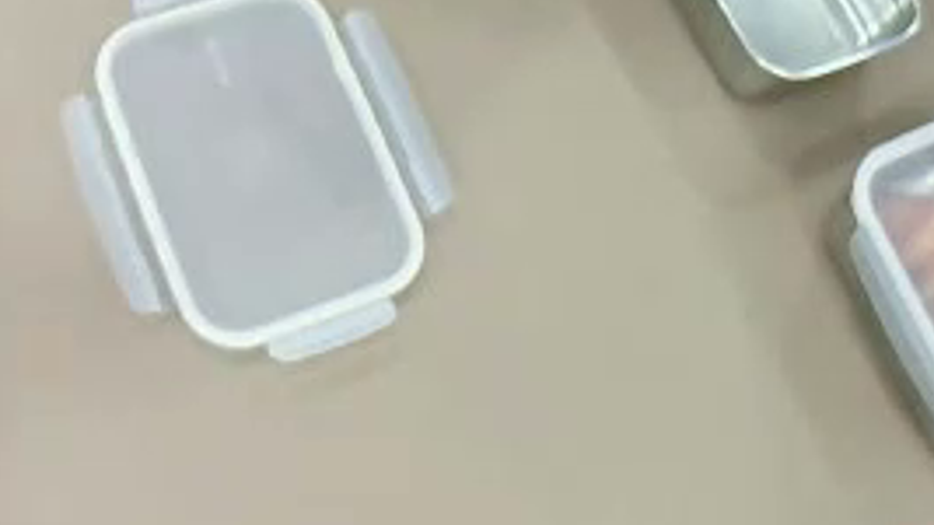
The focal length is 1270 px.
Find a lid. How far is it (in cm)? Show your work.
Location: (253, 152)
Edge pixels: (143, 211), (371, 115)
Size in the image = √((371 − 143)² + (211 − 115)²) = 247 px
Actual size ≈ 12.9 cm
Distance = focal length × actual size ÷ size in the image = 1270 × 12.9 ÷ 247 = 66.3 cm
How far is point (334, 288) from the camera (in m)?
0.62
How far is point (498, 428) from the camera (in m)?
0.63
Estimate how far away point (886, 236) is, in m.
0.66
